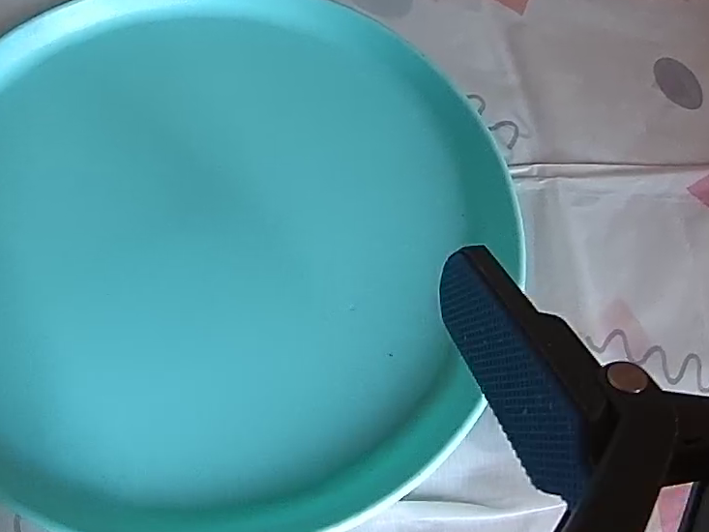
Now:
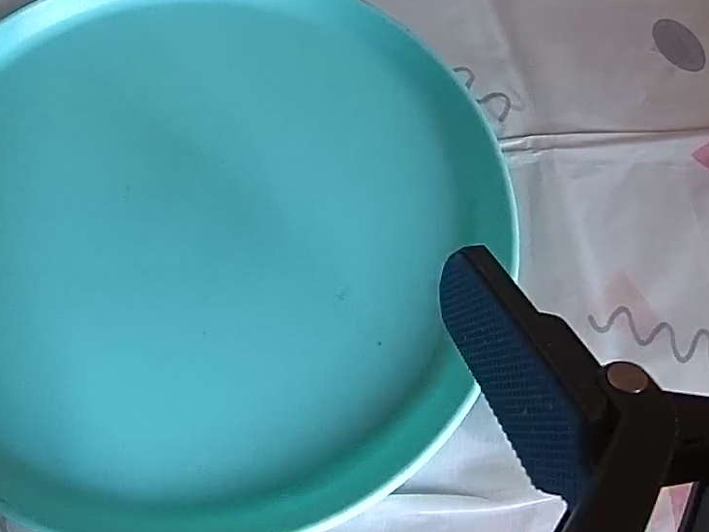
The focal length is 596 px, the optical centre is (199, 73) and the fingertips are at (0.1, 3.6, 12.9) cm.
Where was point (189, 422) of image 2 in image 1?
[203, 427]
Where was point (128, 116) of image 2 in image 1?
[149, 126]
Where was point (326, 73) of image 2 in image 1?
[344, 93]
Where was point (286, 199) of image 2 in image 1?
[303, 215]
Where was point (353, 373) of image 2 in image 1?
[364, 385]
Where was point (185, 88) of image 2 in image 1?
[206, 101]
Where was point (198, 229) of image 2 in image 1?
[215, 241]
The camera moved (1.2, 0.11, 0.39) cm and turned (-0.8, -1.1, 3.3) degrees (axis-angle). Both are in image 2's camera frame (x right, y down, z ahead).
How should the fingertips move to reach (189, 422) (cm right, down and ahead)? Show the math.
Match in image 1: (203, 427)
Lens distortion: too large to triangulate
Depth: about 13.5 cm
Right of the camera: about -0.3 cm
Down from the camera: about 9.0 cm
Offset = (right, down, depth) - fingertips = (-0.3, 9.0, 13.5) - (0.1, 3.6, 12.9) = (-0.4, 5.4, 0.6) cm
Is that point where the fingertips would close? no
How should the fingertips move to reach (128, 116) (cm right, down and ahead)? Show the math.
Match in image 1: (149, 126)
Lens distortion: small
With the camera's turn undone = (149, 126) rotated by (0.8, 1.1, -3.3) degrees = (163, 120)
Shift in x = 163 - 128 = 35 px
Pixels from centre = 163 - 199 = -36 px
Depth = (focal length * move right - pixels from centre * move ahead) / shift = (596 * 1.2 - (-36) * 0.39) / 35 = (715.2 - (-14.04)) / 35 = 729.24 / 35 = 20.8 cm
Right of the camera = (x - centre x) * depth / focal length = (128 - 199) * 20.8 / 596 = -2.5 cm
Down from the camera = (y - centre y) * depth / focal length = (116 - 73) * 20.8 / 596 = 1.5 cm
Offset = (right, down, depth) - fingertips = (-2.5, 1.5, 20.8) - (0.1, 3.6, 12.9) = (-2.6, -2.1, 7.9) cm
Is that point where the fingertips would close? no
